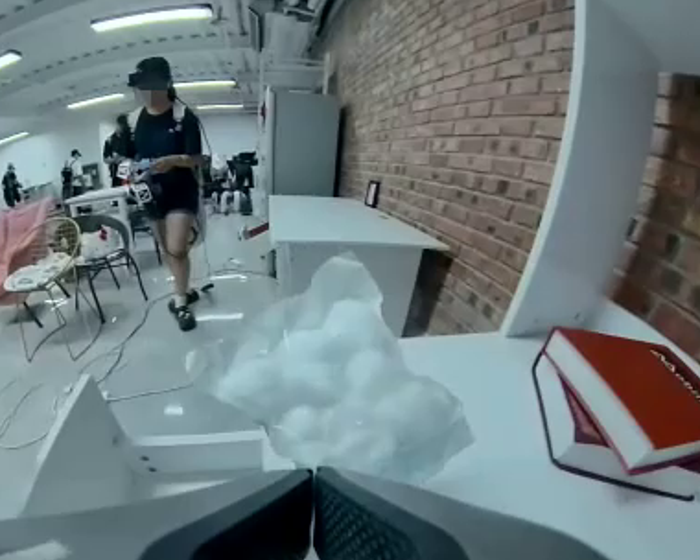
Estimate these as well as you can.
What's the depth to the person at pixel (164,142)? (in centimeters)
Depth: 123.7 cm.
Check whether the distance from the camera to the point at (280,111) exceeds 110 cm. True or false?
True
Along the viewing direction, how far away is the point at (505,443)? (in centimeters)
It's 22.1 cm away.
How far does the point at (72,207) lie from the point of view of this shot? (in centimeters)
It's roughly 181.9 cm from the lens.
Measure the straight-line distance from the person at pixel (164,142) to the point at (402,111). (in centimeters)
Close to 120.9 cm.
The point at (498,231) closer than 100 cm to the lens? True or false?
True
